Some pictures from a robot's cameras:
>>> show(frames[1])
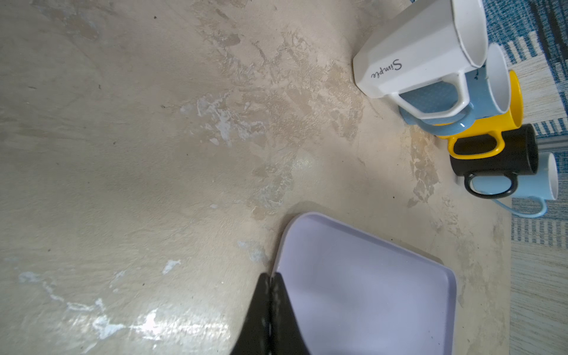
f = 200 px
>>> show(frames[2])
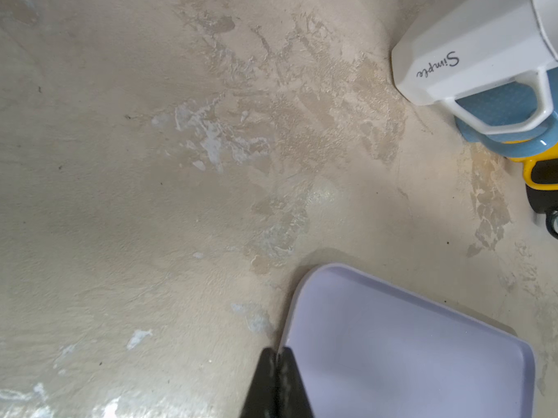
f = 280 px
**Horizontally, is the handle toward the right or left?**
right

